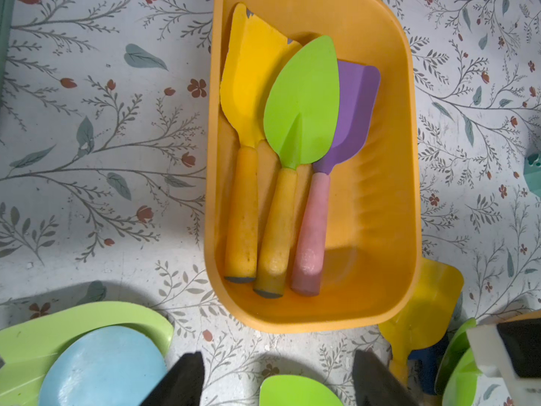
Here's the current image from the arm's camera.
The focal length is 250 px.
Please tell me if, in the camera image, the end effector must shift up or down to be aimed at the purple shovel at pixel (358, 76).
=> up
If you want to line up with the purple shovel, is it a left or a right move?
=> right
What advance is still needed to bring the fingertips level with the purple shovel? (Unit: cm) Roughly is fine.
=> 20 cm
